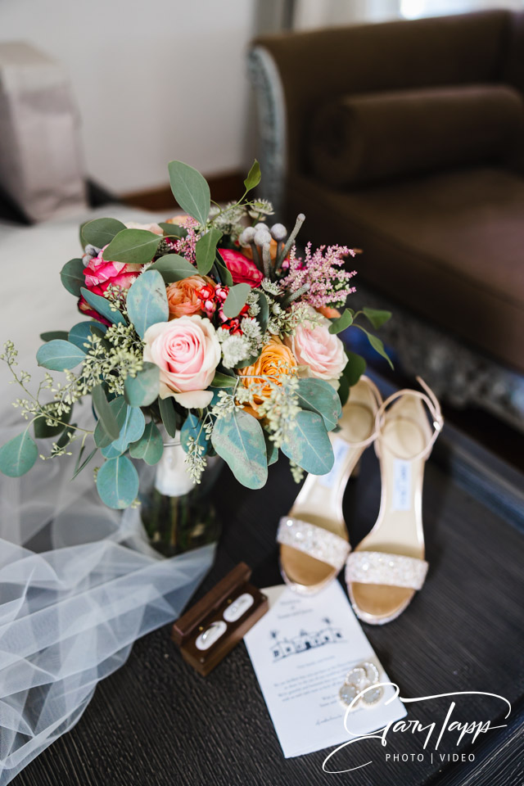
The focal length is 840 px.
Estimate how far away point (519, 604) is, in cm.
77.2
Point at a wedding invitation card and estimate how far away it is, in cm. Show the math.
Pixel: (314, 670)
Edge pixels: (285, 586), (337, 743)
Apparent size = sqrt((337 - 285)^2 + (743 - 586)^2) = 165 px
True size ≈ 14.0 cm
Depth = focal length * true size / apparent size = 840 * 14.0 / 165 = 71.3 cm
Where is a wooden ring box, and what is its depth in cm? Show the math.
Pixel: (216, 615)
Edge pixels: (186, 660), (250, 569)
Apparent size = sqrt((250 - 186)^2 + (660 - 569)^2) = 111 px
True size ≈ 9.4 cm
Depth = focal length * true size / apparent size = 840 * 9.4 / 111 = 71.1 cm
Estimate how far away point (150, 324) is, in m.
0.573
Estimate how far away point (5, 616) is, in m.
0.654
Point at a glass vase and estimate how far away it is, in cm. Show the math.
Pixel: (178, 503)
Edge pixels: (164, 432), (182, 552)
Apparent size = sqrt((182 - 164)^2 + (552 - 432)^2) = 121 px
True size ≈ 10.7 cm
Depth = focal length * true size / apparent size = 840 * 10.7 / 121 = 74.3 cm
